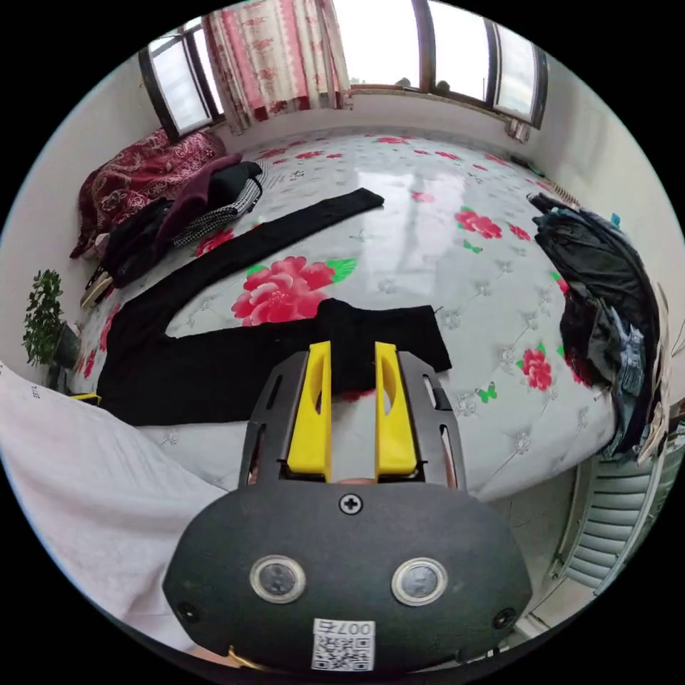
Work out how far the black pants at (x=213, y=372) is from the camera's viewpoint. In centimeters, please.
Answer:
33.6
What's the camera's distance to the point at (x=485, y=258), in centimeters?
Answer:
39.3
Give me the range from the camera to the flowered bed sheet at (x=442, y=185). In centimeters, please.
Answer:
56.3
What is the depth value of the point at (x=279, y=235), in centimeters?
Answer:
47.5
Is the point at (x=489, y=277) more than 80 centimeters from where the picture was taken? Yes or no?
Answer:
No.
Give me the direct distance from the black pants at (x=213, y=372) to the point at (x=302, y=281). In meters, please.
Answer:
0.257
